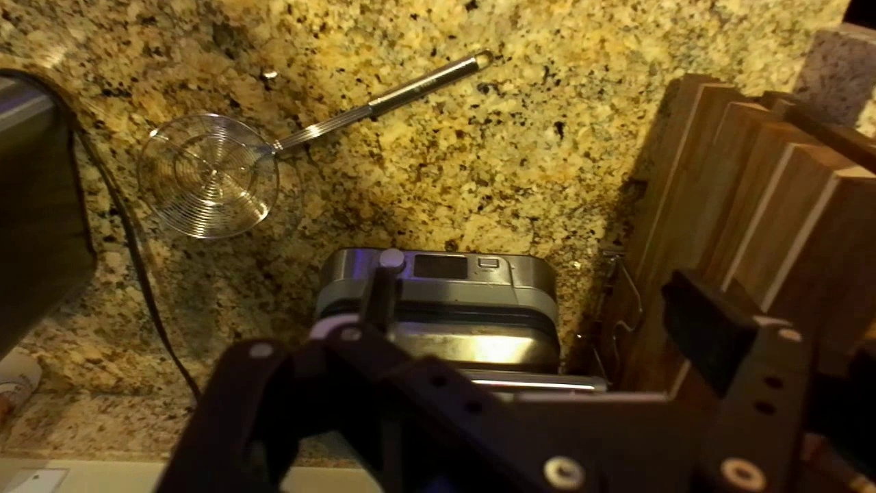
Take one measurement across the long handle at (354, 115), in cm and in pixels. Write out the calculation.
Real span ≈ 25.7 cm
Edge pixels: (274, 151), (491, 55)
Apparent span = sqrt((491 - 274)^2 + (151 - 55)^2) = 237 px
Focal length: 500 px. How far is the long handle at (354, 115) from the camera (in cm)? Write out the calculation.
Distance = focal length * real span / apparent span = 500 * 25.7 / 237 = 54.2 cm
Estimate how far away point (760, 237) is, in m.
0.370
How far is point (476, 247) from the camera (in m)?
0.645
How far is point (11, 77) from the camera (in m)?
0.524
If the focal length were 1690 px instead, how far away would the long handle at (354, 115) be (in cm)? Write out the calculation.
Distance = focal length * real span / apparent span = 1690 * 25.7 / 237 = 183.3 cm
